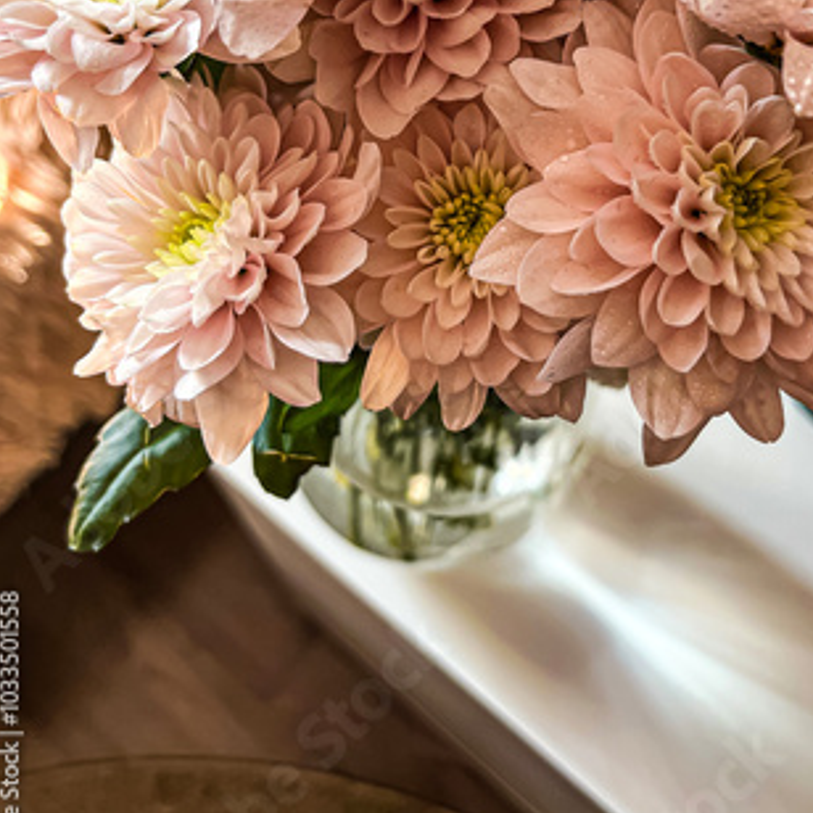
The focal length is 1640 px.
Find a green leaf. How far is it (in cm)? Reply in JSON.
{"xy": [304, 428], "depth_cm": 46.0}
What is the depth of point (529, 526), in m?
0.635
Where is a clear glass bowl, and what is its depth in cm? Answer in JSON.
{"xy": [439, 481], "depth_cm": 58.7}
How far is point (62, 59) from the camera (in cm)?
35.8
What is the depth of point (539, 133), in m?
0.371
